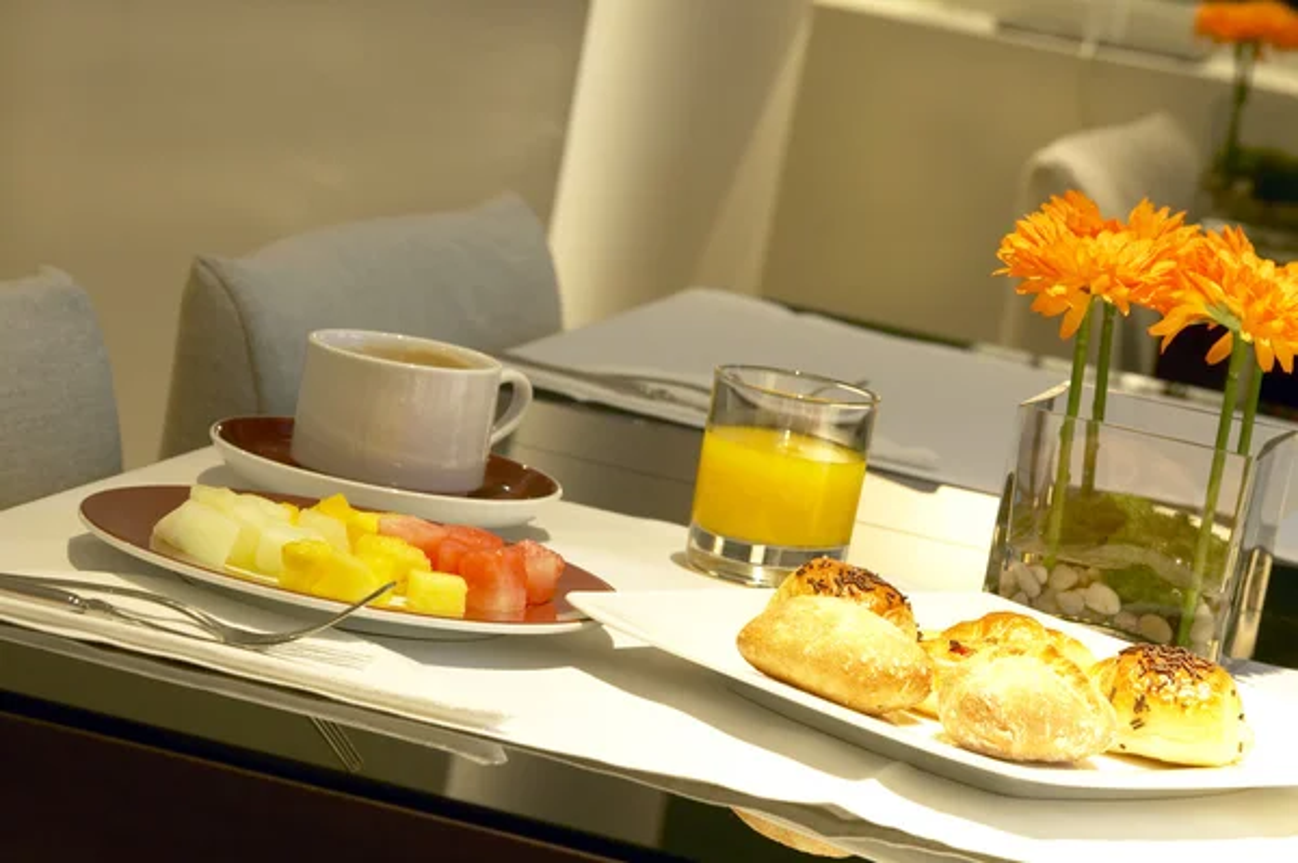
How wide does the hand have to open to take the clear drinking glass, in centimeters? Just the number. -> 7
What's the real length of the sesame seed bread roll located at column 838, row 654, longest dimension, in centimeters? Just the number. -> 7
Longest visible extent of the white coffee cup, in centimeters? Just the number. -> 10
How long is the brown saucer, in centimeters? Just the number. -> 16
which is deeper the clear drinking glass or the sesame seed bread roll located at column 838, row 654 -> clear drinking glass
